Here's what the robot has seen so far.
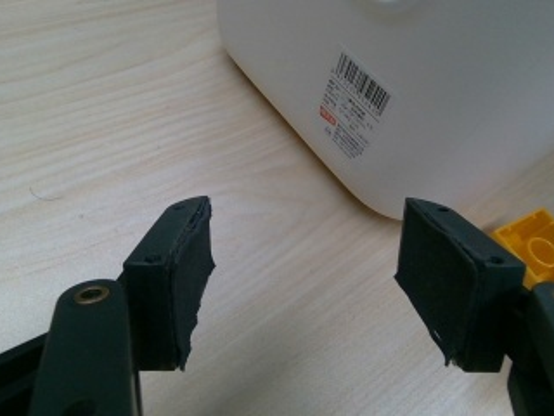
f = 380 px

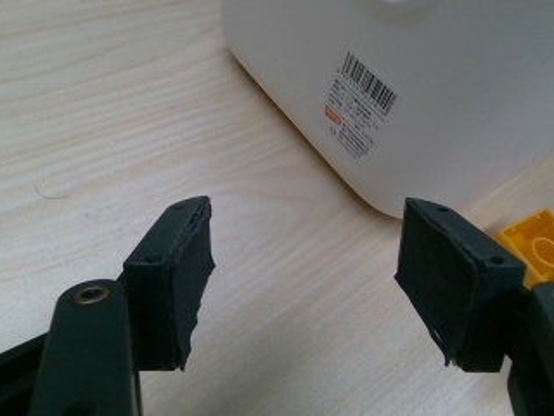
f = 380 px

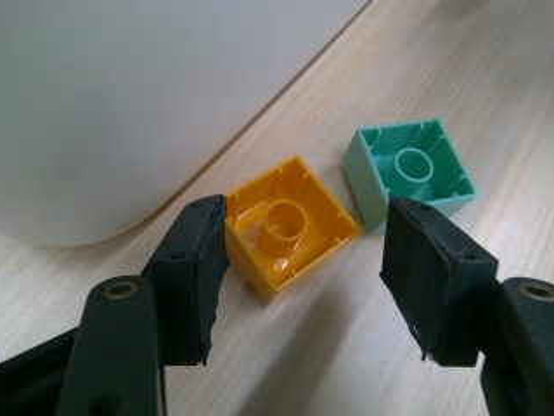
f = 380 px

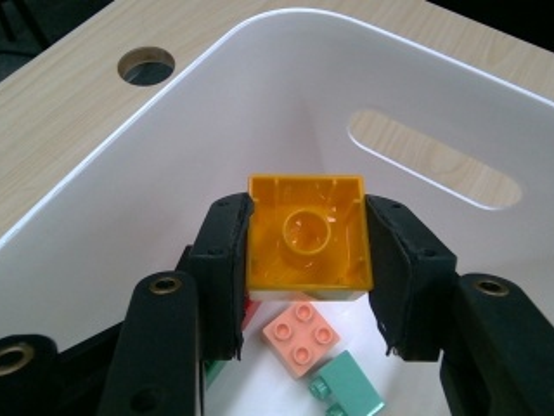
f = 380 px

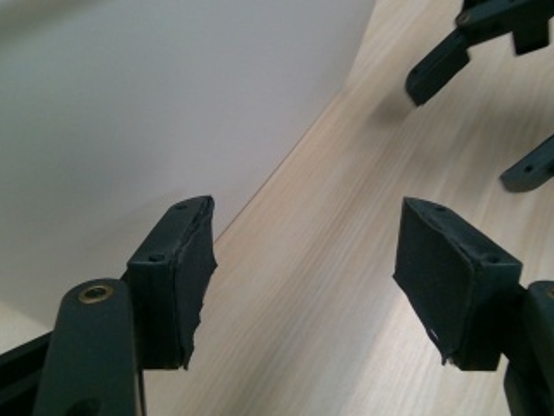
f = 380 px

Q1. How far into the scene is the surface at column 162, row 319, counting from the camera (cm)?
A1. 7.4 cm

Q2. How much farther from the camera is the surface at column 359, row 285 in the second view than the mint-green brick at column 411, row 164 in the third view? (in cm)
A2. 2.6 cm

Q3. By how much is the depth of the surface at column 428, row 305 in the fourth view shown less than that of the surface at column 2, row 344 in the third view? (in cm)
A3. 3.2 cm

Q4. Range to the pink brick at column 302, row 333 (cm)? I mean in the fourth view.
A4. 20.7 cm

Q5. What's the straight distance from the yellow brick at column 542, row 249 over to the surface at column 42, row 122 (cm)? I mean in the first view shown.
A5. 22.6 cm

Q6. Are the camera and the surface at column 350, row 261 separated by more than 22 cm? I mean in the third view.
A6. no

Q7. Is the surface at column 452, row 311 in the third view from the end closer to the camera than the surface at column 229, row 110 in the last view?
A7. yes

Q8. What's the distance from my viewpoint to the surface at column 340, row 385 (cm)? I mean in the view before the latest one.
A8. 18.5 cm

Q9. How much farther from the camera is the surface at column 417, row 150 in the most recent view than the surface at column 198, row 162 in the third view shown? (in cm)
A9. 12.5 cm

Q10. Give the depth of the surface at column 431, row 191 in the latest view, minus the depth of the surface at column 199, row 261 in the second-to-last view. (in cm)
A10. 15.4 cm

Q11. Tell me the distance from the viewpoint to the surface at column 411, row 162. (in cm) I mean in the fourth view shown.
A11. 30.2 cm

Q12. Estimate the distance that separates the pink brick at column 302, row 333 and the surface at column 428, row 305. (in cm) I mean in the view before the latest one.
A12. 14.4 cm

